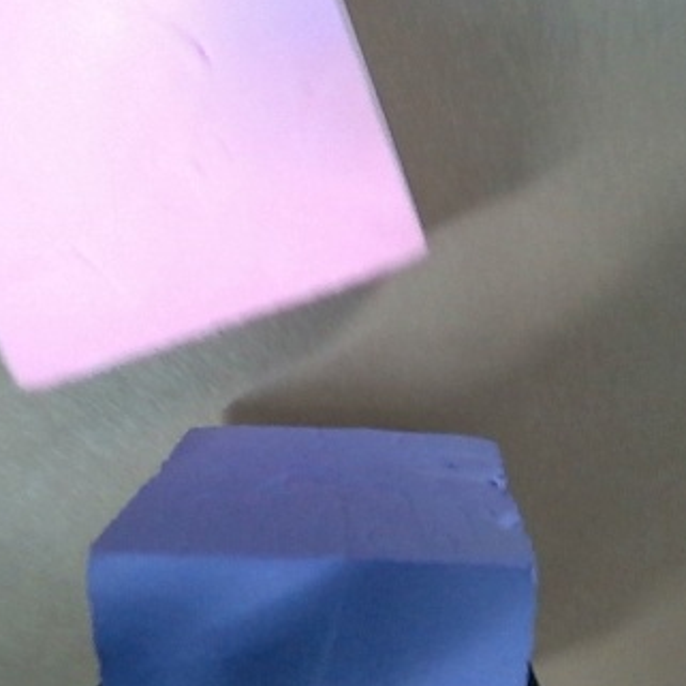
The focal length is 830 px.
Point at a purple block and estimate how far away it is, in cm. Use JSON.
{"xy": [313, 597], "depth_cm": 11.1}
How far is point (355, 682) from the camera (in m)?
0.12
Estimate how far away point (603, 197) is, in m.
0.16
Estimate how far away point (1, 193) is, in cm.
10.8
